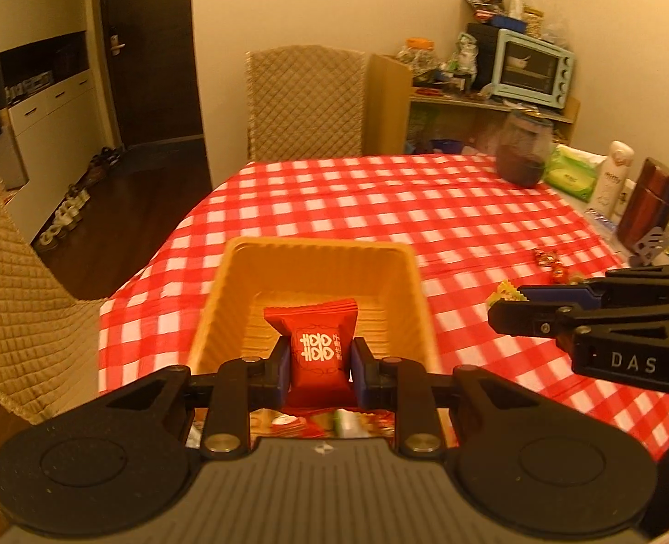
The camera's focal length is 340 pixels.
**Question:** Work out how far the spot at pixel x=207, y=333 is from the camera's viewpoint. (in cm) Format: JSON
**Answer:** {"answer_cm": 29.2}

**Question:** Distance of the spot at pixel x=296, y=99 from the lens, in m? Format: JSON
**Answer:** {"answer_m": 1.126}

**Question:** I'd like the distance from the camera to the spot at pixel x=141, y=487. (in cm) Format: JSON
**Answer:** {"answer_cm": 4.3}

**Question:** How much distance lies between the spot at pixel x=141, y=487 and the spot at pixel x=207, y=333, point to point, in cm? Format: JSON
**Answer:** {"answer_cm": 26.3}

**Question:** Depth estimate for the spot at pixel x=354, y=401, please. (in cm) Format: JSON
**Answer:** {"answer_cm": 13.6}

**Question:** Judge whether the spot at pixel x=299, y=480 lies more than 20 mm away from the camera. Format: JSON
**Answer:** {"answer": true}

